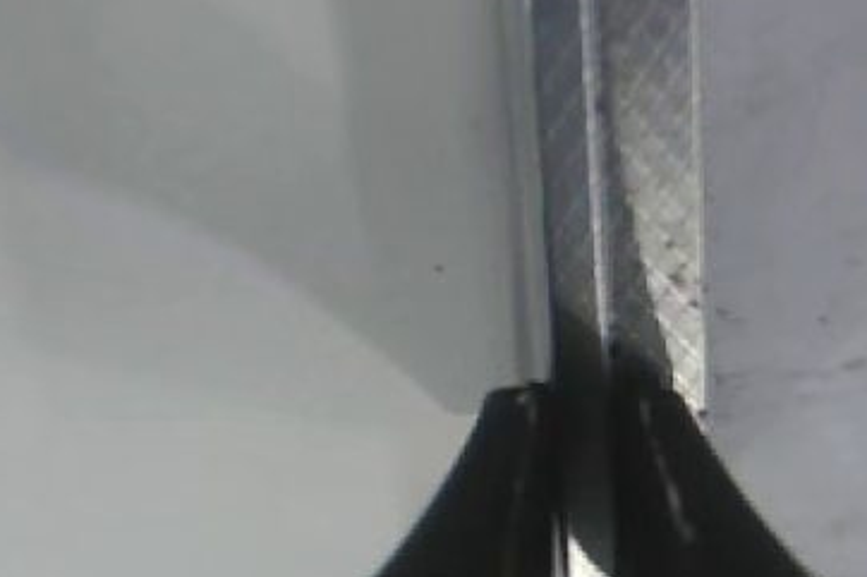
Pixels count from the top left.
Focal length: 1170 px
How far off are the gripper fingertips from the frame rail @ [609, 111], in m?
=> 0.042
